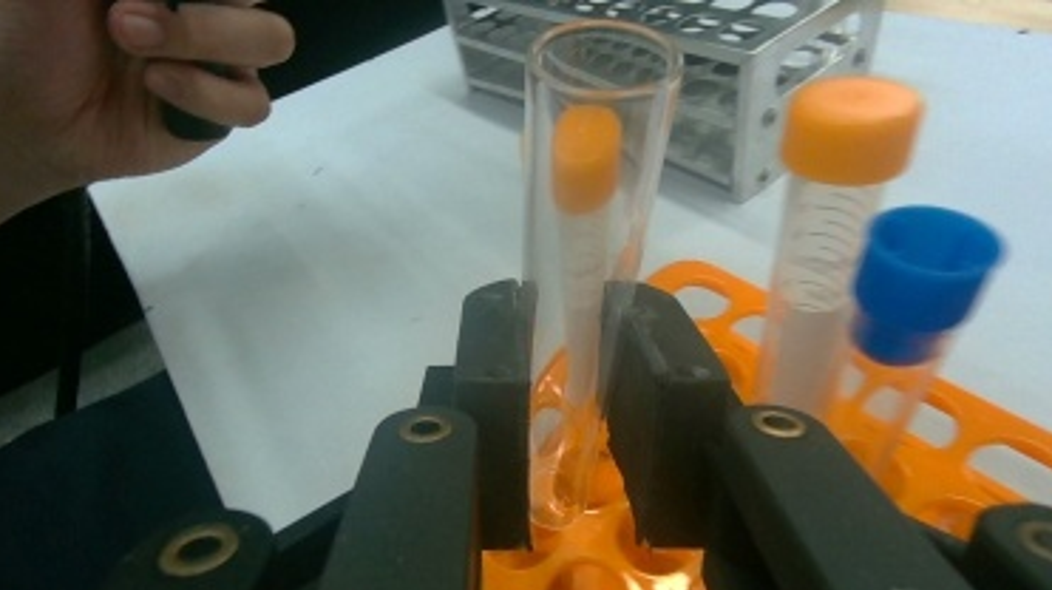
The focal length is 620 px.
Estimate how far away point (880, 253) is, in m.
0.081
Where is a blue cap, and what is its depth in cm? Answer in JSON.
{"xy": [934, 253], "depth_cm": 8.3}
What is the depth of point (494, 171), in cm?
36.6
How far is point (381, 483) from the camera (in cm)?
6.4
